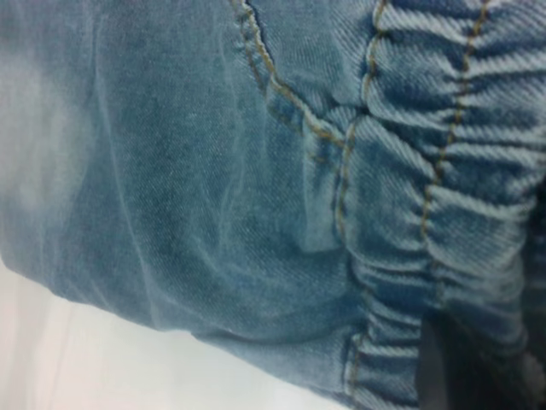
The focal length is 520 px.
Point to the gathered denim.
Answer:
(444, 170)

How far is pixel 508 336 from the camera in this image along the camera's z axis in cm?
10.8

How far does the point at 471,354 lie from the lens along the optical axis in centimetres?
10.4

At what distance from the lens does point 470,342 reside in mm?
108
